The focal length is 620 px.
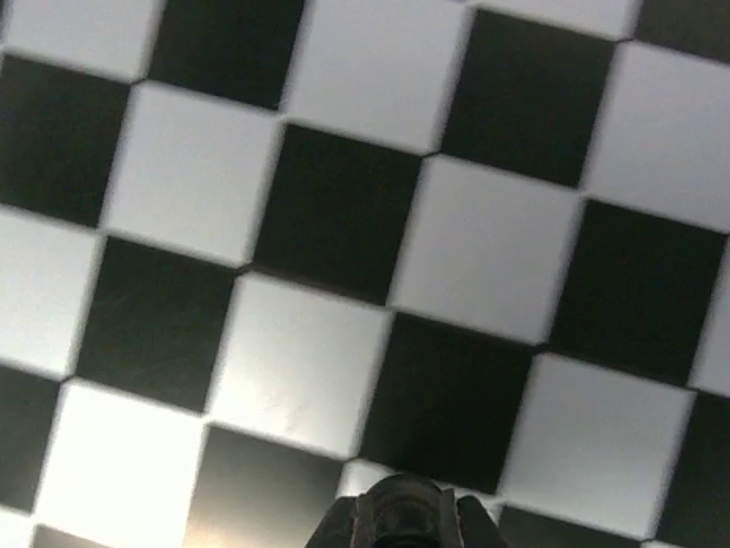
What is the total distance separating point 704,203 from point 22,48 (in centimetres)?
14.6

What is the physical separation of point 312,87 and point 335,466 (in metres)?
0.079

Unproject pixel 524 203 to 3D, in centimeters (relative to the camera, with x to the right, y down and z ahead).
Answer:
(3.2, -1.4, 12.4)

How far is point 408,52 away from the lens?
127mm

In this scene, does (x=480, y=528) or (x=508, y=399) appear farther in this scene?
(x=508, y=399)

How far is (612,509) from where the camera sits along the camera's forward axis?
120 mm

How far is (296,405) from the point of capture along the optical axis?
127 mm

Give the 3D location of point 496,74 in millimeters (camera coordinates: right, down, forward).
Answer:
(27, -40, 125)

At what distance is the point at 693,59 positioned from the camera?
0.121 m

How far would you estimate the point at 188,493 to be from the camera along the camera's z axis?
0.129 metres

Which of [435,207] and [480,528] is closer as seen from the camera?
[480,528]

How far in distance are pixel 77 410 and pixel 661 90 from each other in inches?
5.44

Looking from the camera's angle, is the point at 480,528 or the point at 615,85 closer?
the point at 480,528

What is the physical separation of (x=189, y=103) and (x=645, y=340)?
0.347 ft

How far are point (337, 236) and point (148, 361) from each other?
0.158 ft

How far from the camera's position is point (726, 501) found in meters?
0.118

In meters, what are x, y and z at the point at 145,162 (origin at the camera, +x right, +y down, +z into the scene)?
(-0.046, -0.023, 0.132)

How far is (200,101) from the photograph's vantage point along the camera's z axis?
5.18 inches

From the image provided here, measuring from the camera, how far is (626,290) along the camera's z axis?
12.1 cm

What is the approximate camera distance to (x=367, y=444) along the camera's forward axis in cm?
12.6

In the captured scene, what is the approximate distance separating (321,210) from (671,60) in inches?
3.00
